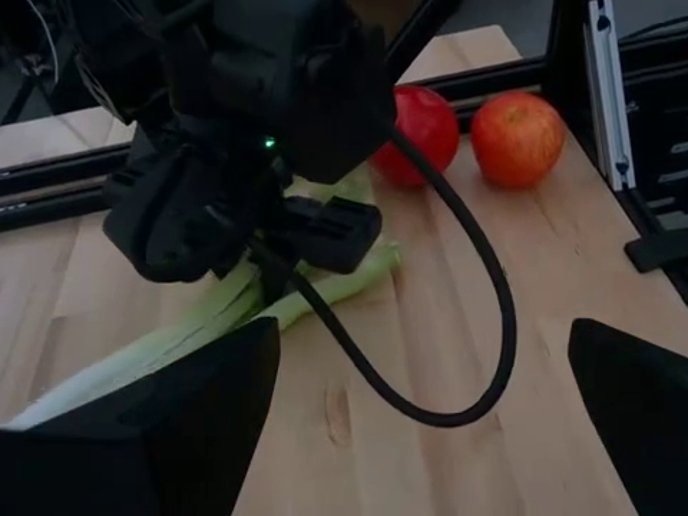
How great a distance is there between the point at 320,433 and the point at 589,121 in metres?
0.342

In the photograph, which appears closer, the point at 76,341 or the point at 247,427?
the point at 247,427

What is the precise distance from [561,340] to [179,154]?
26.4 cm

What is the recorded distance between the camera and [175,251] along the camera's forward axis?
0.232m

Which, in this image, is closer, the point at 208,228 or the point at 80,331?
the point at 208,228

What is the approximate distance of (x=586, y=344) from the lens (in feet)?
0.312

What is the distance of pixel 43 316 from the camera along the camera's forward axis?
40.4 centimetres

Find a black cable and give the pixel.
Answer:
(508, 318)

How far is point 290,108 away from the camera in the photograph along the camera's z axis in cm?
18.5

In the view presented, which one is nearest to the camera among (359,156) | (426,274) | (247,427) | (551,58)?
(247,427)

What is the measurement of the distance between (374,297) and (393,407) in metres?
0.087

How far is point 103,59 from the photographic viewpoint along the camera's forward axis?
33.4 cm

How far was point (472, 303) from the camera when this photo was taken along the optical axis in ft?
1.095

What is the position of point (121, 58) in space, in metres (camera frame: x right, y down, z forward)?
(-0.154, -0.139, 0.338)

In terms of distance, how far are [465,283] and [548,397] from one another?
101mm

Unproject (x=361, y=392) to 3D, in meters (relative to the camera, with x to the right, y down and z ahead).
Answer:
(0.012, 0.089, 0.309)

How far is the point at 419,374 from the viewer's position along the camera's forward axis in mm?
309

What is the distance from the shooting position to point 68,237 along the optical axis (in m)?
0.458
